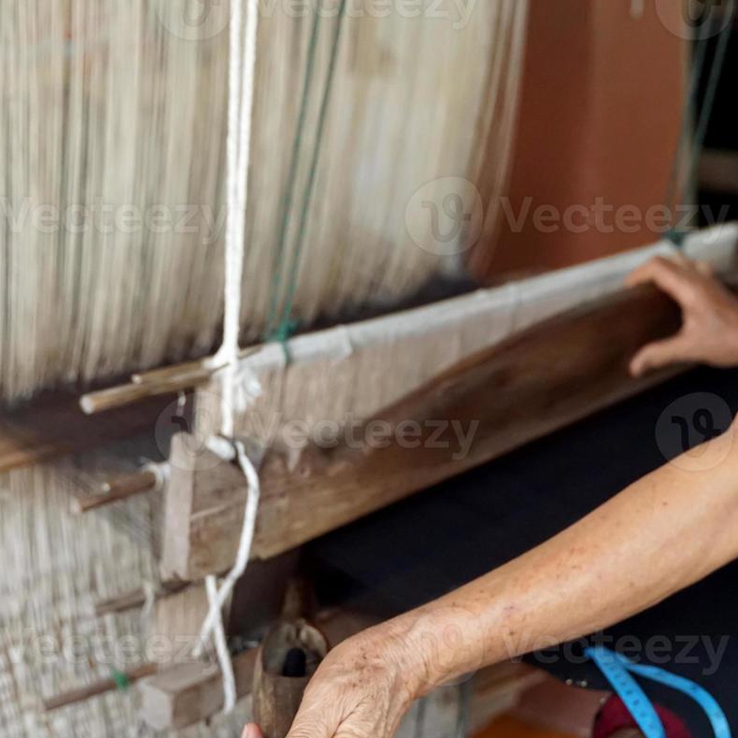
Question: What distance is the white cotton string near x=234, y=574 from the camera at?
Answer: 1.43 m.

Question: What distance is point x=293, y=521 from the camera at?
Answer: 1.45 m.

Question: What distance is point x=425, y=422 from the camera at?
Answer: 1.54 m.

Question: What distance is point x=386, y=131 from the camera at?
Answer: 1.71 m.

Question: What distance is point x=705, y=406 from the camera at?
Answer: 1.78 m.

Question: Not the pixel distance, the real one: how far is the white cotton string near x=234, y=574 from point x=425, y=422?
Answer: 0.22 m.

